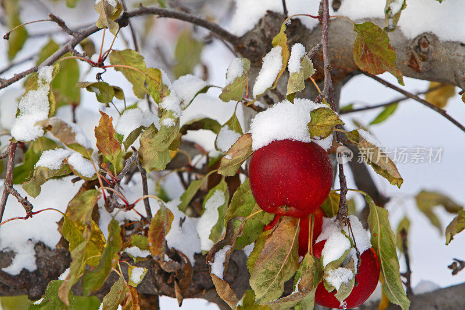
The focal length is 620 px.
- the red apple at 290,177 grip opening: 7.3 centimeters
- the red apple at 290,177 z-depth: 53.6 centimeters
